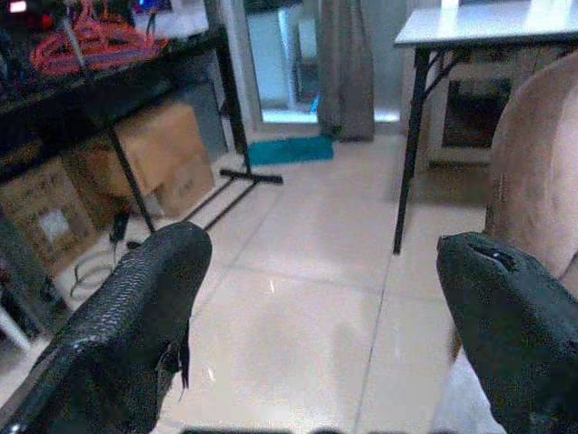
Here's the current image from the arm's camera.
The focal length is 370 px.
Operator: Give the depth of the spot at pixel (545, 228) relative to the camera.
[a] 56.4 cm
[b] 10.4 cm
[c] 18.3 cm
[d] 32.1 cm
Robot: a
Operator: What's the depth to the spot at pixel (139, 37)?
[a] 57.9 cm
[b] 105.1 cm
[c] 31.8 cm
Robot: b
Operator: Please tell me the depth of the spot at pixel (453, 265) as seen from the camera.
[a] 9.2 cm
[b] 14.9 cm
Robot: a
Operator: In this picture, how far from the camera is the spot at pixel (41, 194)?
[a] 195.6 cm
[b] 123.9 cm
Robot: b
Operator: how far between the spot at pixel (41, 194) and the spot at pixel (45, 314)
[a] 42.5 cm
[b] 353.8 cm
[c] 174.5 cm
[d] 86.1 cm
Robot: a
Operator: What distance separates the spot at pixel (154, 401) from the camera?
[a] 5.0 cm
[b] 7.4 cm
Robot: b
Operator: Next: the spot at pixel (376, 415) or the spot at pixel (45, 314), which is closer to the camera?
[a] the spot at pixel (376, 415)
[b] the spot at pixel (45, 314)
Robot: a
